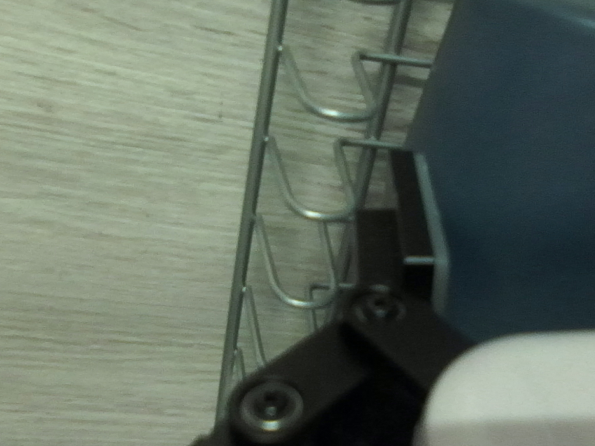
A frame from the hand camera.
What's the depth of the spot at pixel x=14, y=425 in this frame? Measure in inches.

About 10.6 inches

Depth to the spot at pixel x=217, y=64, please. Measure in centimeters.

About 19.7 centimeters

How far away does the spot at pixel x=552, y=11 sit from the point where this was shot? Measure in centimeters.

About 12.7 centimeters

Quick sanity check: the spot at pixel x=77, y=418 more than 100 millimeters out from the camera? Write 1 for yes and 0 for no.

1

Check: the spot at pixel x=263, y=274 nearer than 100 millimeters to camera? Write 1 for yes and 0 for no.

0

